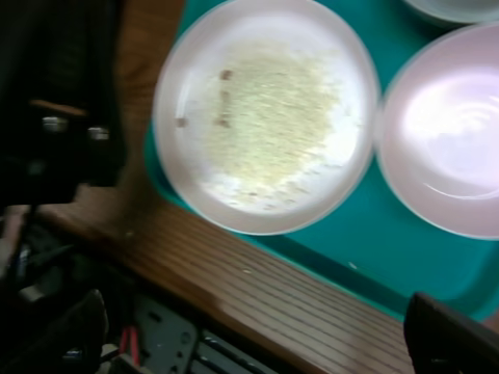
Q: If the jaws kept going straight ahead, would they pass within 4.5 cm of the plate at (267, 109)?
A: yes
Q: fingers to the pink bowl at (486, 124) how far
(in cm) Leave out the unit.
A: 21.5
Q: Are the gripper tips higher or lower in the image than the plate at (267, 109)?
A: lower
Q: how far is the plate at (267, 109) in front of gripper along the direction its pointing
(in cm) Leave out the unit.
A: 19.3
